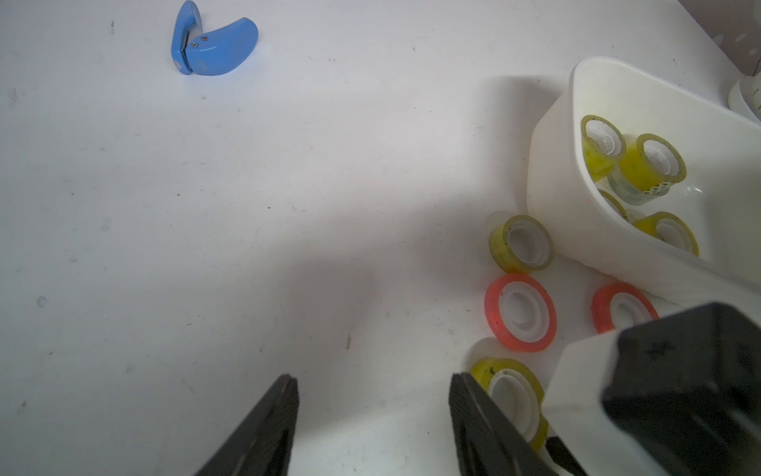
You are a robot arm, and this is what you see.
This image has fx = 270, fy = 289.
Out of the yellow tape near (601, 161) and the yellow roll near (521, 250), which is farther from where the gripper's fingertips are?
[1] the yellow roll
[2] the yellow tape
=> 2
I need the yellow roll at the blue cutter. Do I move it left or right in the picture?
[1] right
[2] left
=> 2
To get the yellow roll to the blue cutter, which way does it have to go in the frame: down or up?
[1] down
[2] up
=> 2
